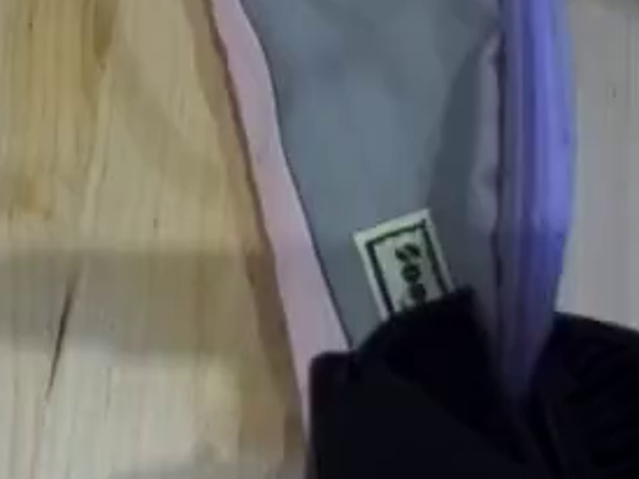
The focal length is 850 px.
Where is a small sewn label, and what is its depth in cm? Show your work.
Pixel: (398, 245)
Opposite edges: (369, 276), (439, 252)
Size in the image = √((439 − 369)² + (276 − 252)²) = 74 px
Physical size ≈ 1.9 cm
Distance = focal length × physical size / size in the image = 850 × 1.9 / 74 = 21.8 cm
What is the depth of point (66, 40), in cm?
26.9
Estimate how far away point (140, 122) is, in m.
0.27
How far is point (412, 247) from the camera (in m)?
0.21
